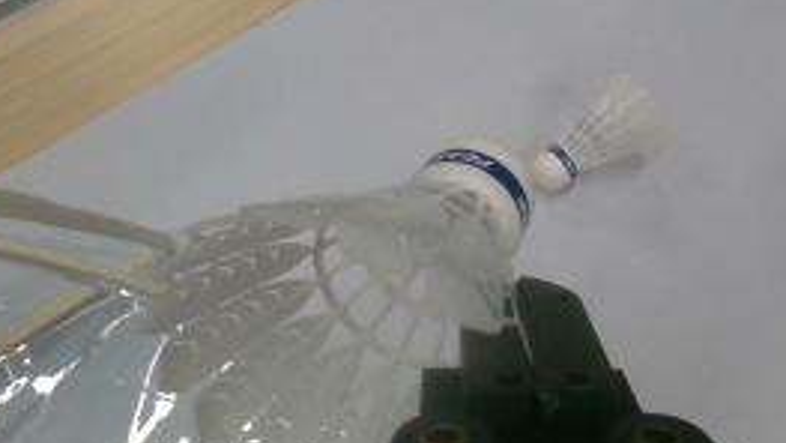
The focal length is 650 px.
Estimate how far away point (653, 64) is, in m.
0.469
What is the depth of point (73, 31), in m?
0.417
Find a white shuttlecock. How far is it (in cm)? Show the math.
Location: (611, 133)
Opposite edges: (555, 189), (646, 94)
Size in the image = sqrt((646 - 555)**2 + (189 - 94)**2) = 132 px
True size ~ 7.8 cm
Depth = focal length * true size / size in the image = 650 * 7.8 / 132 = 38.4 cm
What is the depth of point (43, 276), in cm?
34.8
